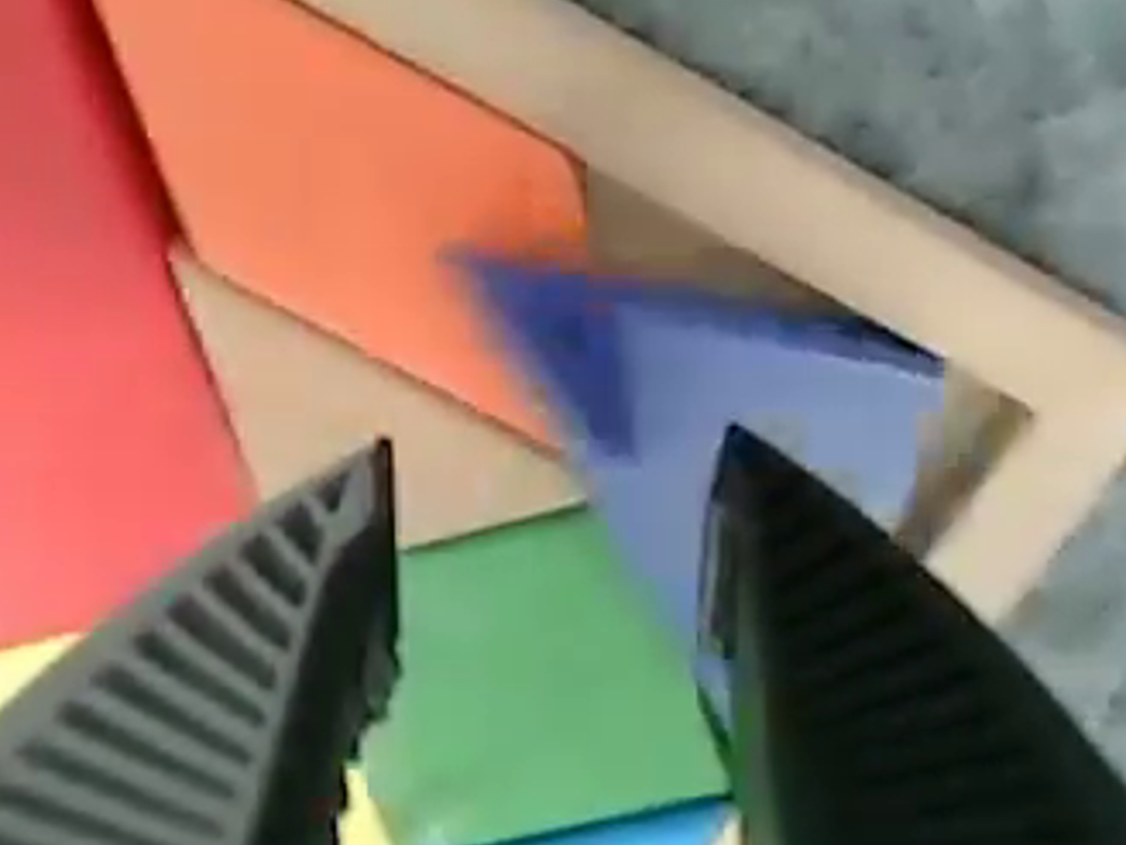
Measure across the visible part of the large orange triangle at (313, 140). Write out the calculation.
True size ~ 2.5 cm
Edges: (237, 282), (366, 43)
Size in pixels = sqrt((366 - 237)**2 + (282 - 43)**2) = 272 px
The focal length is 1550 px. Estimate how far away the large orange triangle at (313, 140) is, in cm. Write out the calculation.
Depth = focal length * true size / size in pixels = 1550 * 2.5 / 272 = 14.2 cm
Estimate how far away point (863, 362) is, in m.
0.139
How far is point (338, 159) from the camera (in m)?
0.135
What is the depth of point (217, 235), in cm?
13.8
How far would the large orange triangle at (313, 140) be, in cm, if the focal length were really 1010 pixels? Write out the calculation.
Depth = focal length * true size / size in pixels = 1010 * 2.5 / 272 = 9.3 cm
